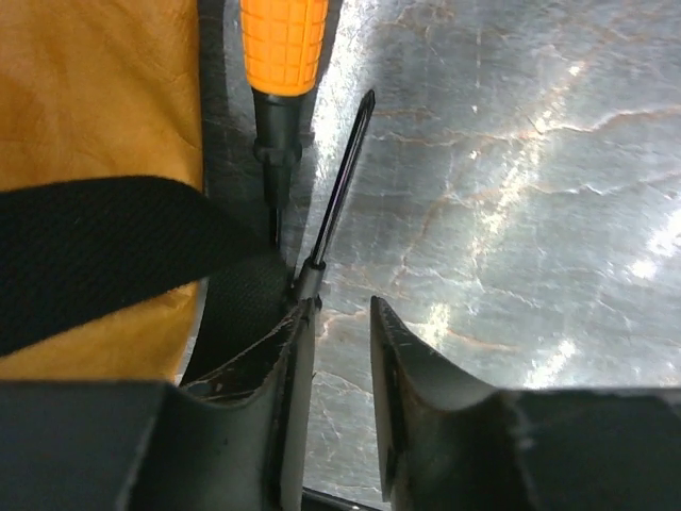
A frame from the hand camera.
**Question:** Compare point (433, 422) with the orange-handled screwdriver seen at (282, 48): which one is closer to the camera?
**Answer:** point (433, 422)

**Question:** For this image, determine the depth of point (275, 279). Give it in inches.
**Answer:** about 6.2 inches

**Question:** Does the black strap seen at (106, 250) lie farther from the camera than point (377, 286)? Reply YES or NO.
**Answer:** NO

